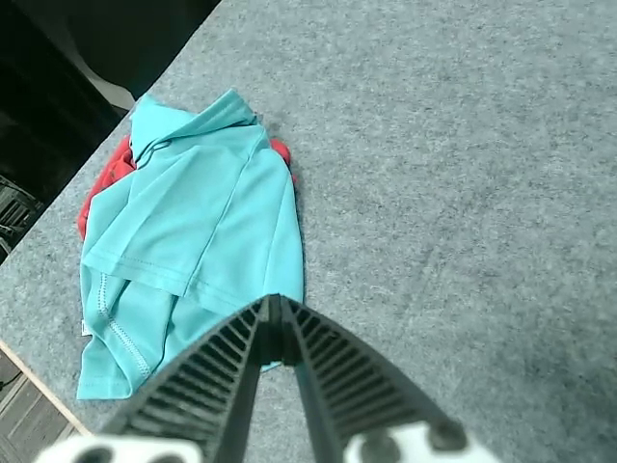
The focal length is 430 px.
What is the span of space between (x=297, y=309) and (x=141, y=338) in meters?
0.258

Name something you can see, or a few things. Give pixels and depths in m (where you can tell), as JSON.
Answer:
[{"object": "teal shirt", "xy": [193, 231], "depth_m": 0.344}, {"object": "red shirt", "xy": [101, 188]}]

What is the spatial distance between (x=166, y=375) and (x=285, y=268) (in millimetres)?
241

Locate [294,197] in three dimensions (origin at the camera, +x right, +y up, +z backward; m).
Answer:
(-0.010, 0.029, -0.362)

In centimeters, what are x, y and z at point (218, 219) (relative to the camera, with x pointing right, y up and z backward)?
(-7.1, 1.0, -35.0)

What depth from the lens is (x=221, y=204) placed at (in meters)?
0.354

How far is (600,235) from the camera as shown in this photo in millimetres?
289

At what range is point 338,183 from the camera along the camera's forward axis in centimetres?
36.7

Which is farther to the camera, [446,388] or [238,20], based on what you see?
[238,20]

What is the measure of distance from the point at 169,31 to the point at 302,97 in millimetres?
452

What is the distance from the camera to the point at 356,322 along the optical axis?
1.012ft

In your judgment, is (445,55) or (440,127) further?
(445,55)

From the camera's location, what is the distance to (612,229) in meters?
0.289

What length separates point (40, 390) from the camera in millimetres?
356

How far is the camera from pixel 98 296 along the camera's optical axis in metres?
0.340

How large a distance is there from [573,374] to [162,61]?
2.641 feet

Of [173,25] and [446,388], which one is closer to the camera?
[446,388]

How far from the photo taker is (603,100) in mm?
334
